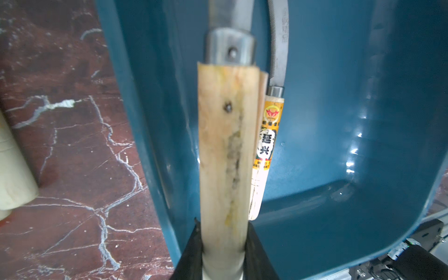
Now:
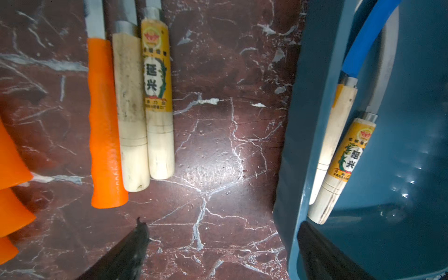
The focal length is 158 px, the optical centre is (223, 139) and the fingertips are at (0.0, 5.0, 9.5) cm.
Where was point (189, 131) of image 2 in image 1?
[49, 143]
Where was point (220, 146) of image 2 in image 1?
[98, 155]
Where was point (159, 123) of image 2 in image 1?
out of view
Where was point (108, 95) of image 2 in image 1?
out of view
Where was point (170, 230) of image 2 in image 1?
[72, 255]
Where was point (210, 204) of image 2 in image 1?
[111, 220]
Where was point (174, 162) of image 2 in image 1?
[35, 184]
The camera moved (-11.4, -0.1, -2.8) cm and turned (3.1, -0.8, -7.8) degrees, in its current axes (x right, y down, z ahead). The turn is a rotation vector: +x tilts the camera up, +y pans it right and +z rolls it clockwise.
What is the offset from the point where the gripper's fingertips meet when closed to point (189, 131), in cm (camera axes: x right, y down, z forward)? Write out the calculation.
Match in image 1: (49, 143)
Lens distortion: small
With the camera's turn undone = (49, 143) rotated by (-3.1, 0.8, 7.8) degrees = (54, 128)
Disparity in x = 54 - 189 = -135 px
Pixels from centre = 54 - 223 = -169 px
Depth = (focal length · move right - pixels from centre · move ahead) / disparity = (158 · (-11.4) - (-169) · (-2.8)) / (-135) = (-1801.2 - 473.2) / (-135) = -2274.4 / (-135) = 16.8 cm
Right of the camera = (x - centre x) · depth / focal length = (189 - 223) · 16.8 / 158 = -3.6 cm
Down from the camera = (y - centre y) · depth / focal length = (131 - 139) · 16.8 / 158 = -0.9 cm
Offset = (right, down, depth) - fingertips = (-3.6, -0.9, 16.8) - (0.0, 5.0, 9.5) = (-3.6, -5.9, 7.3) cm
Is that point where the fingertips would close? no
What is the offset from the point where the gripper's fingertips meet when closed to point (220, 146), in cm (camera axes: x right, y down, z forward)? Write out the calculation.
Match in image 1: (98, 155)
Lens distortion: small
With the camera's turn undone = (98, 155) rotated by (-3.1, 0.8, 7.8) degrees = (99, 147)
Disparity in x = 99 - 220 = -121 px
Pixels from centre = 99 - 223 = -124 px
Depth = (focal length · move right - pixels from centre · move ahead) / disparity = (158 · (-11.4) - (-124) · (-2.8)) / (-121) = (-1801.2 - 347.2) / (-121) = -2148.4 / (-121) = 17.8 cm
Right of the camera = (x - centre x) · depth / focal length = (220 - 223) · 17.8 / 158 = -0.3 cm
Down from the camera = (y - centre y) · depth / focal length = (146 - 139) · 17.8 / 158 = 0.8 cm
Offset = (right, down, depth) - fingertips = (-0.3, 0.8, 17.8) - (0.0, 5.0, 9.5) = (-0.3, -4.2, 8.3) cm
Is that point where the fingertips would close? no
